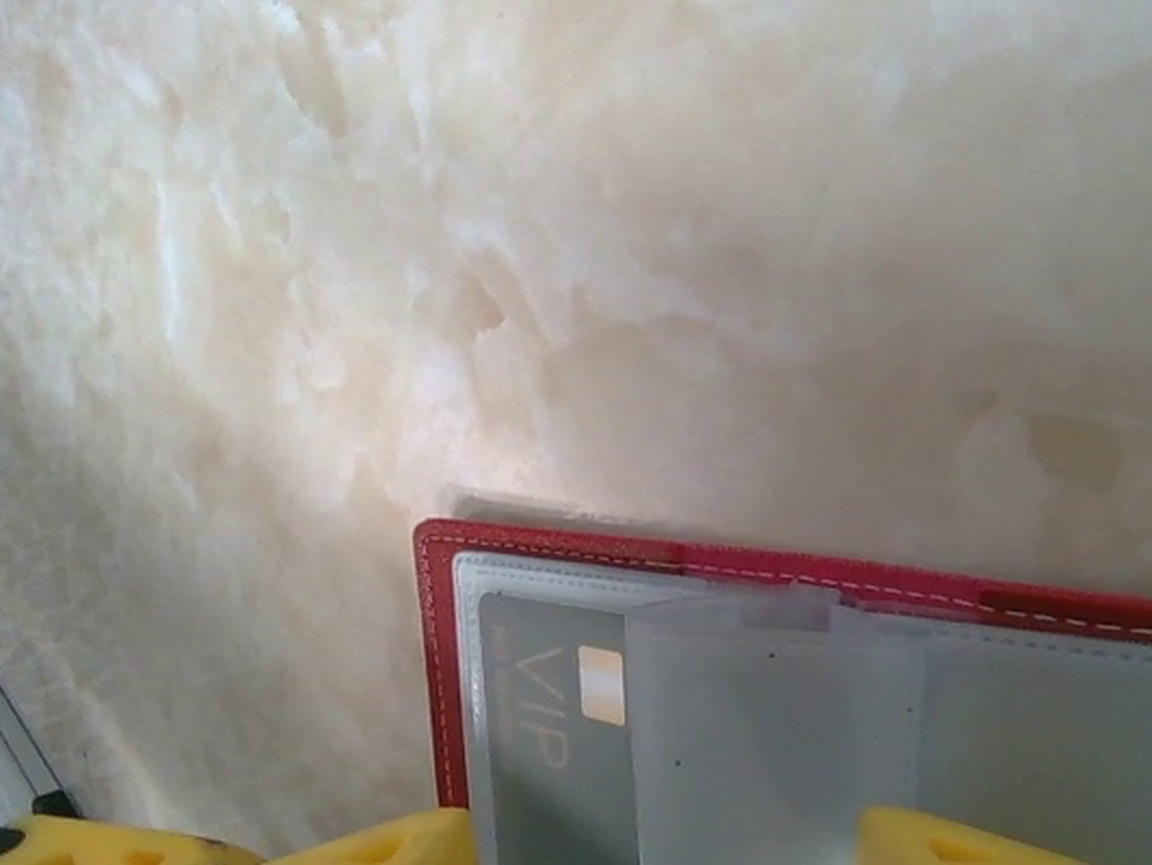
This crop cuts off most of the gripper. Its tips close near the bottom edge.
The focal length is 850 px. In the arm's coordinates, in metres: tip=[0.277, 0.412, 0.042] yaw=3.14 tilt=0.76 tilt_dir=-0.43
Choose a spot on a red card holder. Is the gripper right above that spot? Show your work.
Red card holder: pixel (921, 593)
Going straight down, the gripper lands at: (737, 804)
Offset right in the image ≈ 0.016 m
Offset up in the image ≈ 0.027 m
Image right, in the arm's axes = (cos(yaw), sin(yaw)) = (cos(3.14), sin(3.14)) = (-1.000, 0.002)
Image up, in the arm's axes = (-sin(yaw), cos(yaw)) = (-0.002, -1.000)
Move = offset right * image right + offset up * image up = 0.016 * (-1.000, 0.002) + 0.027 * (-0.002, -1.000) = (-0.016, -0.027) m
New position = tip + move = (0.277, 0.412) + (-0.016, -0.027) = (0.261, 0.385) m
Distance to move = sqrt((-0.016)^2 + (-0.027)^2) = 0.031 m
Lined up (within 0.02 m)? 0.031 >= 0.02, so no
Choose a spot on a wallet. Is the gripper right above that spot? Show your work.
Wallet: pixel (671, 719)
Going straight down, the gripper lands at: (737, 804)
Offset right in the image ≈ -0.009 m
Offset up in the image ≈ 0.010 m
Image right, in the arm's axes = (cos(yaw), sin(yaw)) = (cos(3.14), sin(3.14)) = (-1.000, 0.002)
Image up, in the arm's axes = (-sin(yaw), cos(yaw)) = (-0.002, -1.000)
Move = offset right * image right + offset up * image up = -0.009 * (-1.000, 0.002) + 0.010 * (-0.002, -1.000) = (0.009, -0.010) m
New position = tip + move = (0.277, 0.412) + (0.009, -0.010) = (0.286, 0.402) m
Distance to move = sqrt(0.009^2 + (-0.010)^2) = 0.013 m
Lined up (within 0.02 m)? 0.013 < 0.02, so yes
